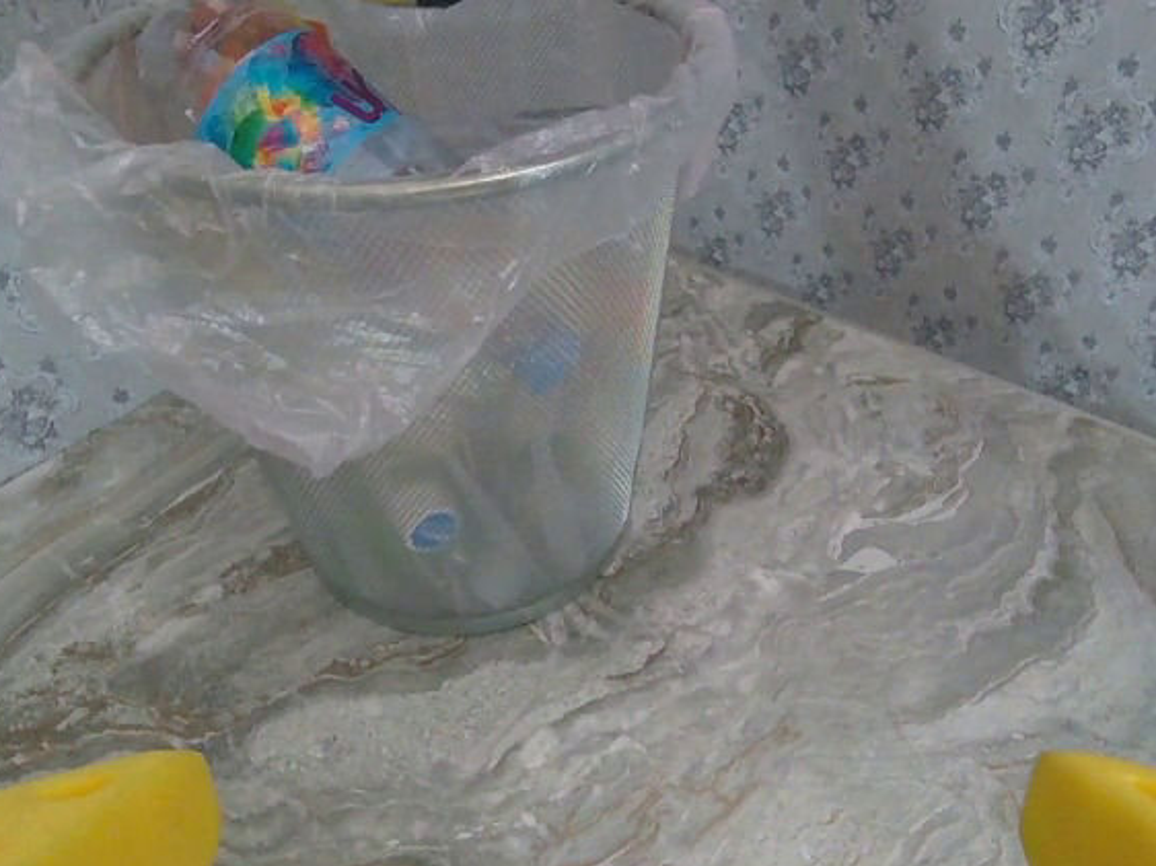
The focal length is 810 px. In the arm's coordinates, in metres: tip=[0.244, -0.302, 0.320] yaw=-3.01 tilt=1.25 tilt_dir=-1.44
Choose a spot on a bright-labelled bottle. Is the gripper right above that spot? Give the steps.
Bright-labelled bottle: at (305, 99)
Where the gripper would land: below the image
Gap right in the image ≈ -0.117 m
Gap up in the image ≈ 0.279 m
Image right, in the arm's axes = (cos(yaw), sin(yaw)) = (cos(-3.01), sin(-3.01)) = (-0.991, -0.131)
Image up, in the arm's axes = (-sin(yaw), cos(yaw)) = (0.131, -0.991)
Move = gap right · image right + gap up · image up = -0.117 · (-0.991, -0.131) + 0.279 · (0.131, -0.991) = (0.152, -0.261) m
New position = tip + move = (0.244, -0.302) + (0.152, -0.261) = (0.396, -0.563) m
Length of the move = √(0.152² + (-0.261)²) = 0.302 m
Lined up (within 0.02 m)? 0.302 ≥ 0.02, so no
